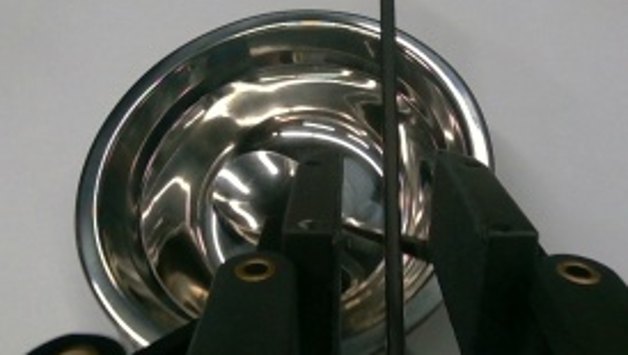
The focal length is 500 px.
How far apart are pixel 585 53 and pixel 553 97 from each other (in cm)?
3.2

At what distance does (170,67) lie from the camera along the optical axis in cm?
19.4

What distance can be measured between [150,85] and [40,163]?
9.2cm

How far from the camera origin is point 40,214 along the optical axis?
231 mm

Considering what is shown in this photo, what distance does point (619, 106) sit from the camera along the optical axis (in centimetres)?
21.5

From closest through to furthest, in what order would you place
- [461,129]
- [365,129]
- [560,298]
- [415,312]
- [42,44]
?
1. [560,298]
2. [415,312]
3. [461,129]
4. [365,129]
5. [42,44]

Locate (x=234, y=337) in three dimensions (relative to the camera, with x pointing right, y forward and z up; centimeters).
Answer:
(-0.9, 6.0, -1.9)

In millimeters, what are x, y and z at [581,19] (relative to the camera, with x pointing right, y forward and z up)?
(136, 242, 80)

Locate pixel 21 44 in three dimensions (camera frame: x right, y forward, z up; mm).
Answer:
(-166, 288, 76)

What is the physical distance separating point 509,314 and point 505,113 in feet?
0.55

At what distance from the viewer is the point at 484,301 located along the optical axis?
0.241 feet

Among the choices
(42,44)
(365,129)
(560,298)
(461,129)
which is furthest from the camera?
(42,44)

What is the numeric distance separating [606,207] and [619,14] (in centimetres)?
11.1

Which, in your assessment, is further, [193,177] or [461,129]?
[193,177]

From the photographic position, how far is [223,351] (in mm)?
58

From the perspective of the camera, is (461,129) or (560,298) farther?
(461,129)

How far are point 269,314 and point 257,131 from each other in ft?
0.50

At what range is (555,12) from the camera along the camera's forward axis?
0.25 meters

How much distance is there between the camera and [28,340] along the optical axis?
204 mm

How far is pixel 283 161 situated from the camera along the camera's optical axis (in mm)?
209

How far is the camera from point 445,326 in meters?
0.18

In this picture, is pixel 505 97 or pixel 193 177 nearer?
pixel 193 177
